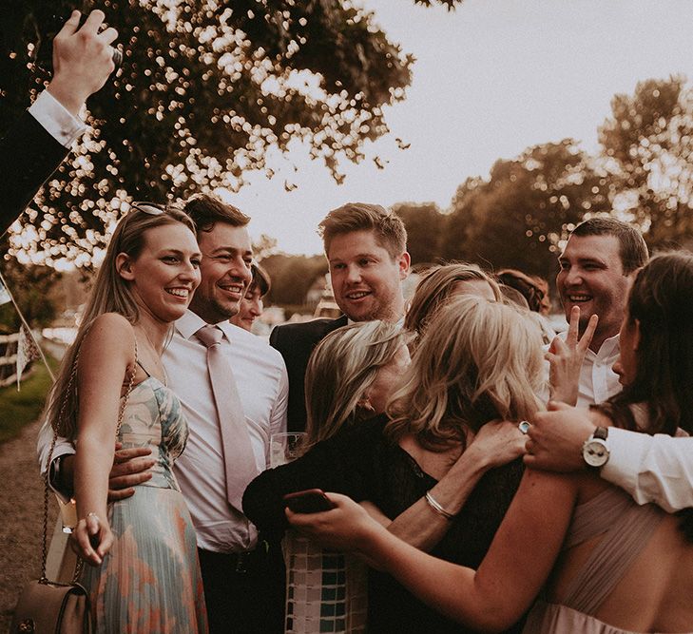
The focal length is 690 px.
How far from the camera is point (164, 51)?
6.25m

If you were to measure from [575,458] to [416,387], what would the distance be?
62 cm

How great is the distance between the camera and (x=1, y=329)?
675 inches

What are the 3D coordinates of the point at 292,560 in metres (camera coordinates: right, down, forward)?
(-0.17, 0.78, 2.22)

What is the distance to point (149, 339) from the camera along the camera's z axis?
9.41 feet

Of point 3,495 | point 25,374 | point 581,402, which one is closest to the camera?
point 581,402

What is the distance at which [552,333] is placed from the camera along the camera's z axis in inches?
184

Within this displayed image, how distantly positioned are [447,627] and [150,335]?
1.63 metres

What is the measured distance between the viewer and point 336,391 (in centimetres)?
246

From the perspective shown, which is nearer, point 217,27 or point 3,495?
point 217,27

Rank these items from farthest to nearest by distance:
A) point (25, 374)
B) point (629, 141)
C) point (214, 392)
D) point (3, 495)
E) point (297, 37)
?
point (629, 141) → point (25, 374) → point (3, 495) → point (297, 37) → point (214, 392)

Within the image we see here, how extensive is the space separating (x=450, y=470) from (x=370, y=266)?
2167 millimetres

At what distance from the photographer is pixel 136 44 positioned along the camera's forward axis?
6066 millimetres

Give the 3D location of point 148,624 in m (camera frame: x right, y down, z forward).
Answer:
(-0.63, 0.98, 2.21)

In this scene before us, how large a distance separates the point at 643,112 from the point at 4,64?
109ft

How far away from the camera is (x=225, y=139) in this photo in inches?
262

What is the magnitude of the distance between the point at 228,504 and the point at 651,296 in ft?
6.40

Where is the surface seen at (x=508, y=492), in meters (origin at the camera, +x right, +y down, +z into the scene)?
(0.48, 0.52, 2.04)

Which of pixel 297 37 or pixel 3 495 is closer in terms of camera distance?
pixel 297 37

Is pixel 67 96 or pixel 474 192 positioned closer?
pixel 67 96

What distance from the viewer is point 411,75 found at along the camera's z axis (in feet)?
21.1

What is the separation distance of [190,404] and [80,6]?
11.1 feet

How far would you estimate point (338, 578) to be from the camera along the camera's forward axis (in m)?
2.18
